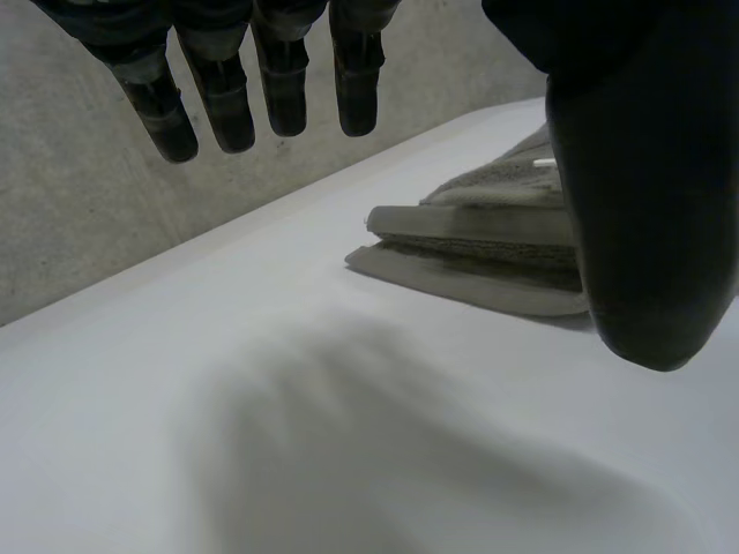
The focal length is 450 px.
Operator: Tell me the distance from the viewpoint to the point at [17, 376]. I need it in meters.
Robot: 0.349 meters
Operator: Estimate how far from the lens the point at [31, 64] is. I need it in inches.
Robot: 20.9 inches
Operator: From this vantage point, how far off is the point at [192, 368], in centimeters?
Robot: 25.8 centimeters
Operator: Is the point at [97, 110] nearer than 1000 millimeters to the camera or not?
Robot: Yes
